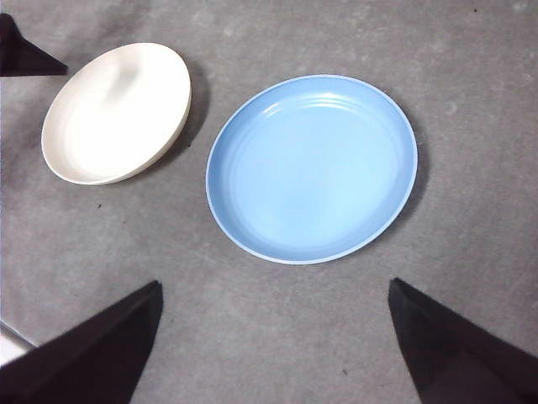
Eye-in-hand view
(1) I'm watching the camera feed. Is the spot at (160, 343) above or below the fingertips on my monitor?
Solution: Below.
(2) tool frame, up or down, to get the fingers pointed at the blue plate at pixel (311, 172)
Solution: Down.
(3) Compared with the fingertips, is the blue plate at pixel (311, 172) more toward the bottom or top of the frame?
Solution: Top.
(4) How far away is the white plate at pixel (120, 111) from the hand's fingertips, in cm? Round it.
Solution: Roughly 43 centimetres.
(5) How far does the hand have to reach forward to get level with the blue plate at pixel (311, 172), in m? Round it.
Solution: Roughly 0.25 metres.
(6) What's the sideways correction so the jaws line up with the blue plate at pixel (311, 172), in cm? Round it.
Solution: Right: 3 centimetres.
